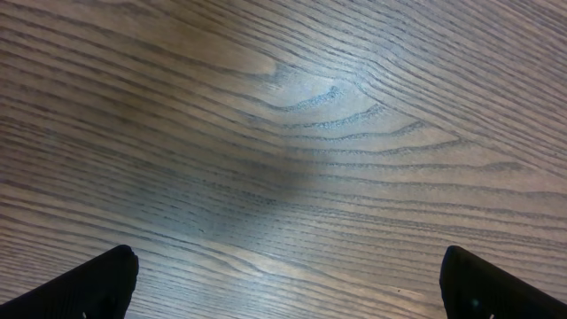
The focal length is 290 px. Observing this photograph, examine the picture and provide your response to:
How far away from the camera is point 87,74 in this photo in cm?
15.9

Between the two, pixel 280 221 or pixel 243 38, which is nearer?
pixel 243 38

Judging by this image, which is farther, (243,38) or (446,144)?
(446,144)

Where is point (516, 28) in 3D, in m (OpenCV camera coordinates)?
(0.146, -0.083, 0.179)

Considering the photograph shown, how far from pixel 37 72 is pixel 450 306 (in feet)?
0.717

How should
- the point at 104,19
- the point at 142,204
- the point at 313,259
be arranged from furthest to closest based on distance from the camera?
the point at 313,259 → the point at 142,204 → the point at 104,19

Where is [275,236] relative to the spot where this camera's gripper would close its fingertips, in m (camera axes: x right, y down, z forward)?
(-0.006, 0.018, 0.103)

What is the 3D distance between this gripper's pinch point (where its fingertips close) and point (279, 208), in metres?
0.098

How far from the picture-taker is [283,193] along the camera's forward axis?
19.0 cm

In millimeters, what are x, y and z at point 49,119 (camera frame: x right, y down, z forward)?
(-135, -24, 163)

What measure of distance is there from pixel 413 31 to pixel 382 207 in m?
0.115

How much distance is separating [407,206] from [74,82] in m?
0.223

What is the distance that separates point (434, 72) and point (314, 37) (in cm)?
8.0

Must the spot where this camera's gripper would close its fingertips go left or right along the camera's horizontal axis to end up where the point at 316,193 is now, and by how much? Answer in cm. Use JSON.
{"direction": "right", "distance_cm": 2.2}

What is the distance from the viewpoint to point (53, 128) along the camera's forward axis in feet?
0.538

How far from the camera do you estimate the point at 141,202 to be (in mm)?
181

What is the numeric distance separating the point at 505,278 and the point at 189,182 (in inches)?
6.32

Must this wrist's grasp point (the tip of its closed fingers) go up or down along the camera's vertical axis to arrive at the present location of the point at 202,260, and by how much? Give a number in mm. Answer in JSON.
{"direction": "down", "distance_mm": 35}

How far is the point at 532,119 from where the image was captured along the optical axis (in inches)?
7.74

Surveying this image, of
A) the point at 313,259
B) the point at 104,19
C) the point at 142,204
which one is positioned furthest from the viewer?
the point at 313,259

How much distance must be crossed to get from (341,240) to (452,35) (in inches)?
5.94

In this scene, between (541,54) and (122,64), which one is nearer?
(122,64)

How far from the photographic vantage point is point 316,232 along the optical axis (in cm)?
20.1

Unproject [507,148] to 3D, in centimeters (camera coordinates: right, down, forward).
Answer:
(15.6, -0.8, 20.0)

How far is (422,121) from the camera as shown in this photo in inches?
7.41

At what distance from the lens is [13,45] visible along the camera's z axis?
15.2cm

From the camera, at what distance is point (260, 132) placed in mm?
178
